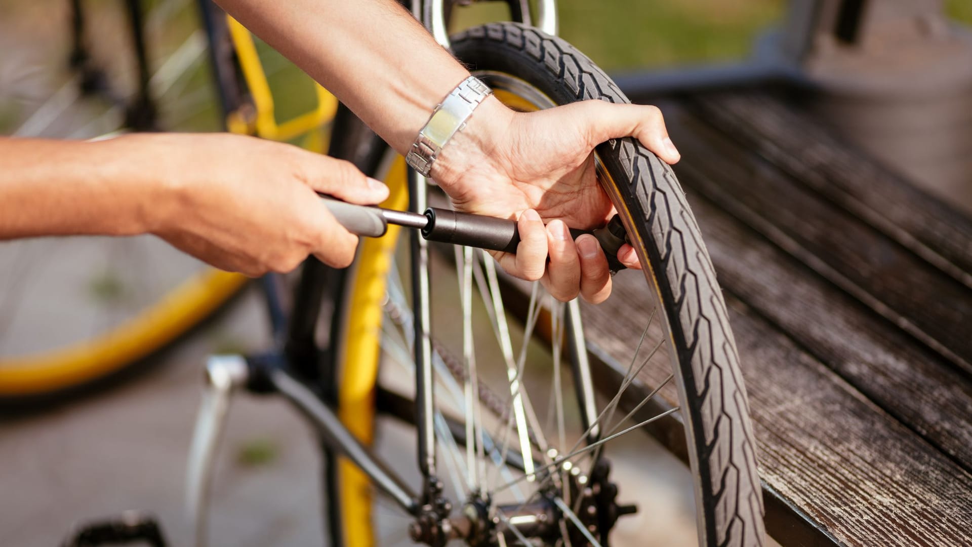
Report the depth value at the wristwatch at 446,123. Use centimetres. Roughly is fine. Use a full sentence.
From the lens, the wristwatch at 446,123 is about 86 cm away.

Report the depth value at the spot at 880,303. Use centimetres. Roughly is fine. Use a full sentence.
From the lens, the spot at 880,303 is about 127 cm away.

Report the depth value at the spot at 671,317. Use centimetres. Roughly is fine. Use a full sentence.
From the lens, the spot at 671,317 is about 74 cm away.

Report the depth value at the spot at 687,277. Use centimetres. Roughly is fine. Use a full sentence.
From the lens, the spot at 687,277 is about 74 cm away.

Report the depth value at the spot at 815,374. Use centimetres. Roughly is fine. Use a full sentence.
From the lens, the spot at 815,374 is about 114 cm away.

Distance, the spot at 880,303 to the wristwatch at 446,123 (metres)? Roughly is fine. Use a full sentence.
The estimated distance from the wristwatch at 446,123 to the spot at 880,303 is 0.58 m.

